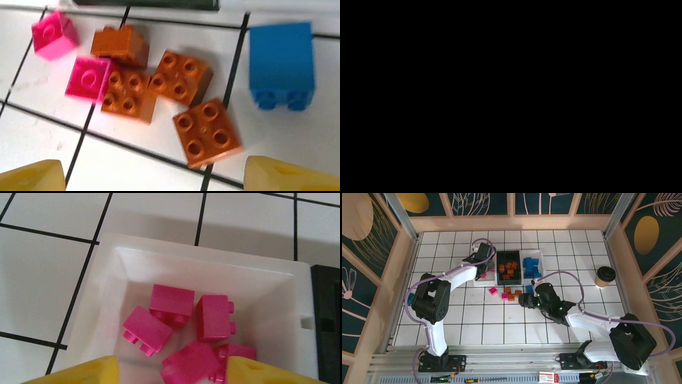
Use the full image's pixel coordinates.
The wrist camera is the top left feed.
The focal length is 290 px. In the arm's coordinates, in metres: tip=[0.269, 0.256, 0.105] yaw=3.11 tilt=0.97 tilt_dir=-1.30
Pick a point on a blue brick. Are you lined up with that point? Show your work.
Blue brick: pixel (282, 67)
Where the gripper would land, going straight down: (216, 186)
Offset right in the image ~ 0.048 m
Offset up in the image ~ 0.055 m
Image right, in the arm's axes = (cos(yaw), sin(yaw)) = (cos(3.11), sin(3.11)) = (-1.000, 0.032)
Image up, in the arm's axes = (-sin(yaw), cos(yaw)) = (-0.032, -1.000)
Move = offset right * image right + offset up * image up = 0.048 * (-1.000, 0.032) + 0.055 * (-0.032, -1.000) = (-0.050, -0.053) m
Goal = tip + move = (0.269, 0.256) + (-0.050, -0.053) = (0.219, 0.203) m
Distance to move = sqrt((-0.050)**2 + (-0.053)**2) = 0.073 m
Lined up (within 0.02 m)? 0.073 >= 0.02, so no
